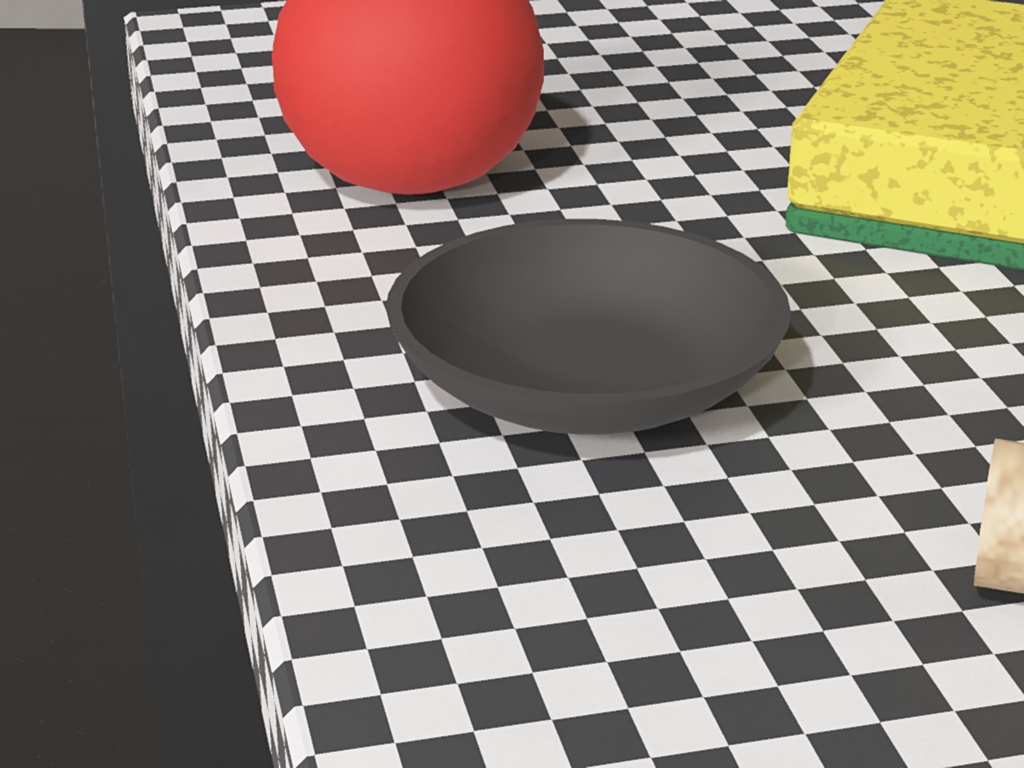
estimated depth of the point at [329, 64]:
0.464 m
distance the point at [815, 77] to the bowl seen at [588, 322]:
0.166 m
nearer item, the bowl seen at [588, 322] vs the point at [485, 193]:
the bowl seen at [588, 322]
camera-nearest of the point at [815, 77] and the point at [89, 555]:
the point at [815, 77]
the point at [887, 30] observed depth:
0.516 m
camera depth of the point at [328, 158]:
0.480 m
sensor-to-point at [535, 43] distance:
0.480 m
